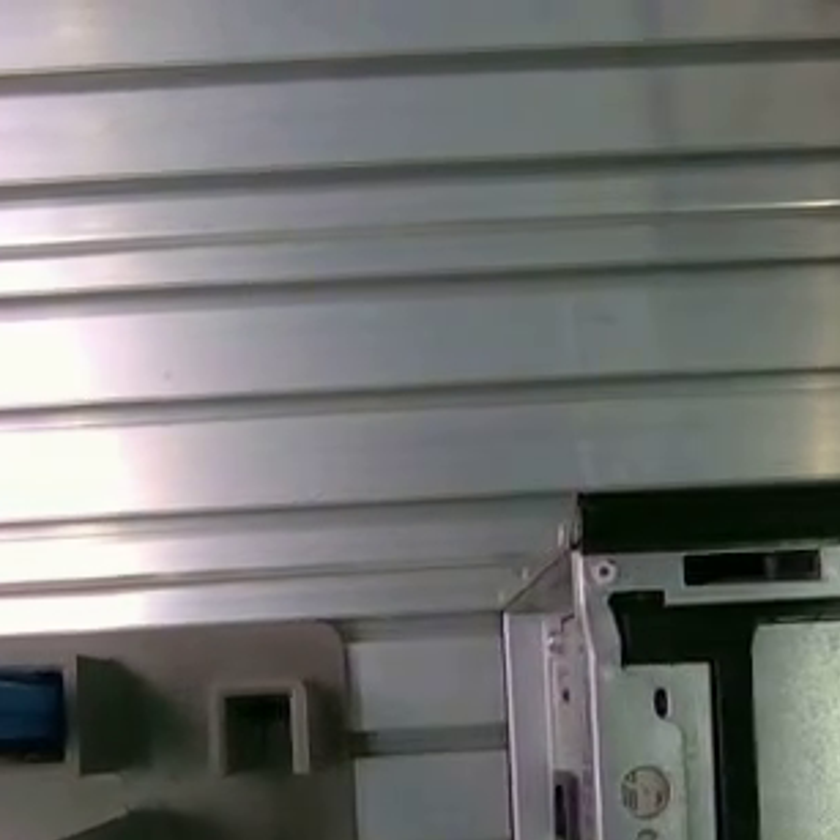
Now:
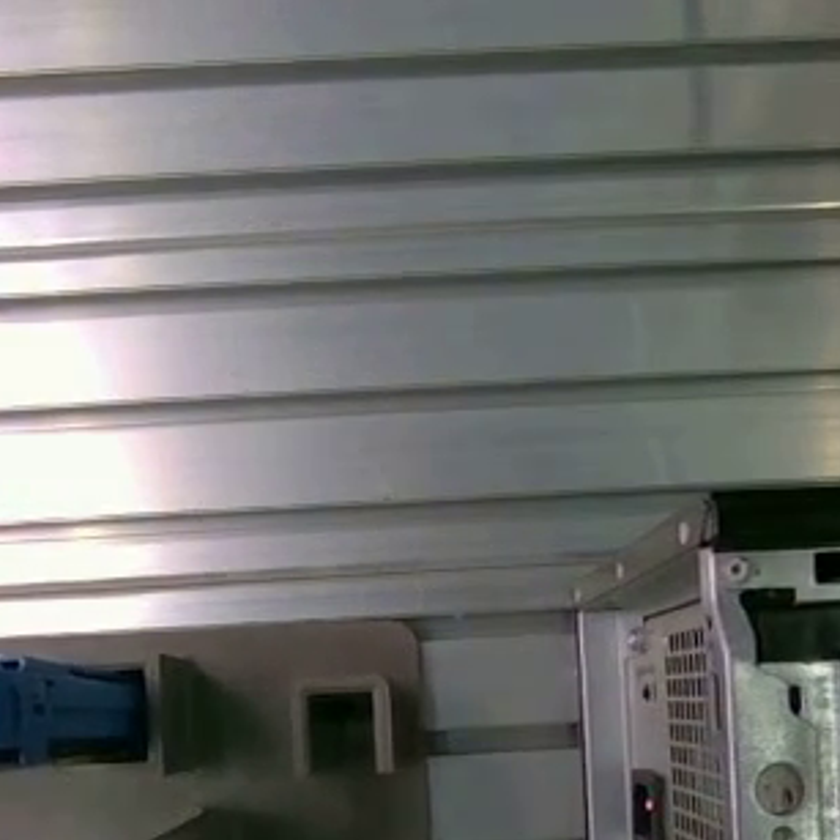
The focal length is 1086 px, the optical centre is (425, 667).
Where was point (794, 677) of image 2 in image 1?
[660, 679]
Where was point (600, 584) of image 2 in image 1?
[514, 585]
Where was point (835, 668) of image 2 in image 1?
[702, 671]
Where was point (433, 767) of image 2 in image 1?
[360, 768]
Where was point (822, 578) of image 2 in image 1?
[691, 581]
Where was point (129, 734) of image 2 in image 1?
[46, 735]
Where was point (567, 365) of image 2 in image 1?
[496, 366]
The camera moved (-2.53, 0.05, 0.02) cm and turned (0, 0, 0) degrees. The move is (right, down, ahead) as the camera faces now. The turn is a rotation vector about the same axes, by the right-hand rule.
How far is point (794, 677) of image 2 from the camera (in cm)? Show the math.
Match in image 1: (660, 679)
Lens distortion: small
With the camera's turn undone = (660, 679) rotated by (0, 0, 0) degrees = (660, 679)
Parallax in x = 660 - 794 = -134 px
Pixels from centre = 660 - 425 = 235 px
Depth = (focal length · move right - pixels from centre · move ahead) / parallax = (1086 · (-2.53) - 235 · 0.02) / (-134) = (-2747.58 - 4.7) / (-134) = -2752.28 / (-134) = 20.5 cm
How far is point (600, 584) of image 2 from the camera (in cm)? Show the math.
Match in image 1: (514, 585)
Lens distortion: small
With the camera's turn undone = (514, 585) rotated by (0, 0, 0) degrees = (514, 585)
Parallax in x = 514 - 600 = -86 px
Pixels from centre = 514 - 425 = 89 px
Depth = (focal length · move right - pixels from centre · move ahead) / parallax = (1086 · (-2.53) - 89 · 0.02) / (-86) = (-2747.58 - 1.78) / (-86) = -2749.36 / (-86) = 32.0 cm
